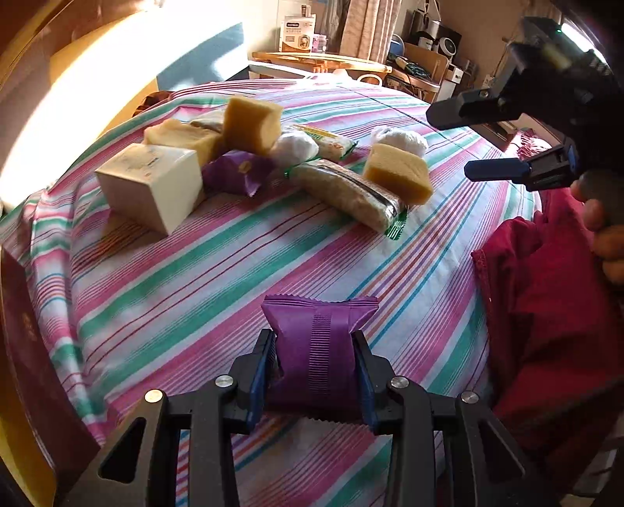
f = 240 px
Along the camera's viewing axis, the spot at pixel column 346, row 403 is 8.9 centimetres out.
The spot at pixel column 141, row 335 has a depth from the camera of 12.0 centimetres.
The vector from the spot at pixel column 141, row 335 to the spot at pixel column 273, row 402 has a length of 9.4 centimetres.
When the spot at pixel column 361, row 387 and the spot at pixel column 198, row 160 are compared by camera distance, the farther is the spot at pixel column 198, row 160.
